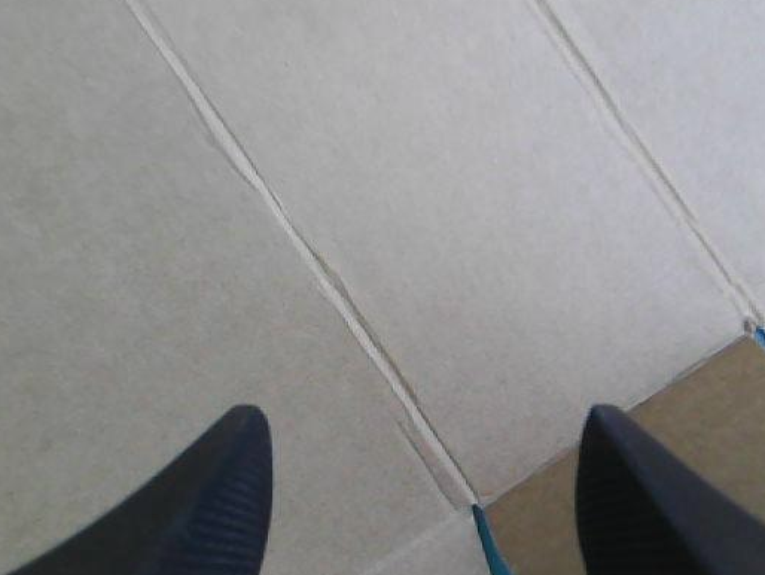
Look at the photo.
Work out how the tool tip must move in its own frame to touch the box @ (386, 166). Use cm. To get to the box @ (386, 166): 1.0 centimeters left, 2.2 centimeters up and 11.8 centimeters forward.
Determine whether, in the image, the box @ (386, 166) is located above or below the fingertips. In the image, the box @ (386, 166) is above the fingertips.
